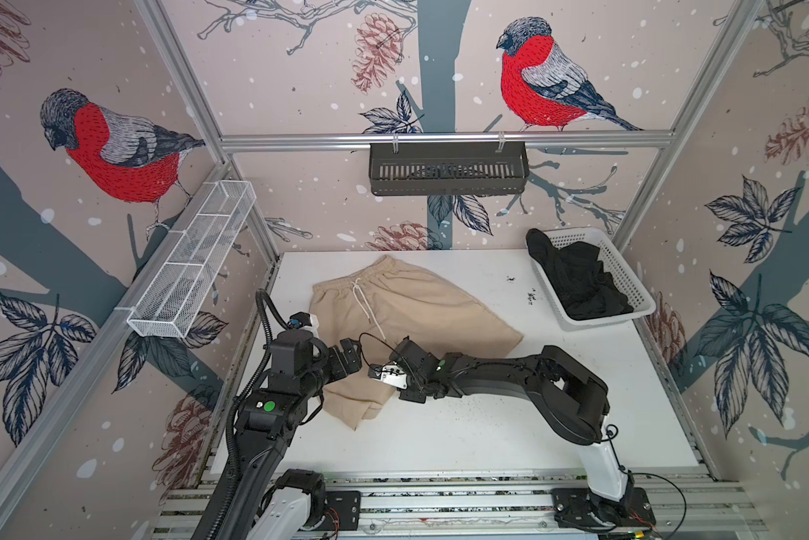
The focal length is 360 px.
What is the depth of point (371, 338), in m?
0.70
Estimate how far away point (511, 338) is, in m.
1.00
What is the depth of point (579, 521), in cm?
72.5
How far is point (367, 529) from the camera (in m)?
0.73
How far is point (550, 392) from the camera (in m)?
0.51
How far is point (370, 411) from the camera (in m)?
0.83
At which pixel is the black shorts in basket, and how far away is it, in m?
(576, 271), 1.100 m
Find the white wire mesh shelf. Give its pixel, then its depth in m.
(198, 240), 0.827 m
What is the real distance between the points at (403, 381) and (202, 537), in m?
0.47
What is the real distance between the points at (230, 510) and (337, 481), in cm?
41.6
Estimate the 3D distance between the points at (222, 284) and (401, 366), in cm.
59.5
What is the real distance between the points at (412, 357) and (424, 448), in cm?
25.5
